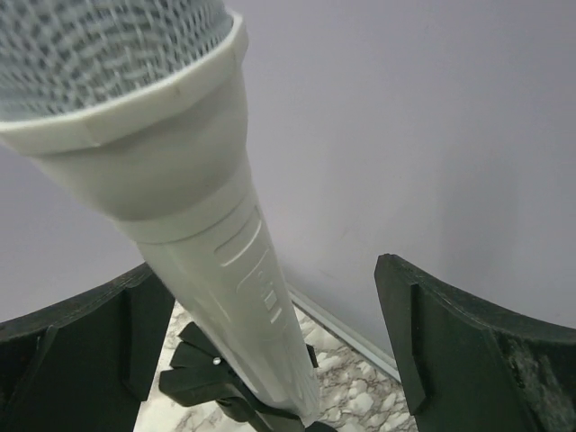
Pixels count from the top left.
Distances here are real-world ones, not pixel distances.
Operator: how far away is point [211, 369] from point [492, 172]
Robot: 19.9 cm
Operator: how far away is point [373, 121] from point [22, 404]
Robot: 24.2 cm
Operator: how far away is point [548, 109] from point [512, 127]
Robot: 1.9 cm
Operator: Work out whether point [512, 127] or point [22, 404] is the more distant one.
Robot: point [512, 127]
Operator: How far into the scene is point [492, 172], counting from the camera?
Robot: 21.3 cm
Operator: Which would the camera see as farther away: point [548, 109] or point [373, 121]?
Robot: point [373, 121]
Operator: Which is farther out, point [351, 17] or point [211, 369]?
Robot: point [351, 17]
